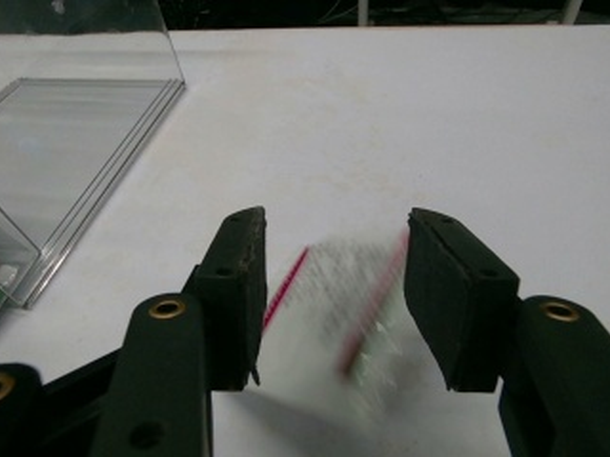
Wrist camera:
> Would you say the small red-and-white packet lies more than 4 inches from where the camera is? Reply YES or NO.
YES
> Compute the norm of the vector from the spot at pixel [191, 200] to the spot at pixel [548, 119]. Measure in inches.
8.2 inches
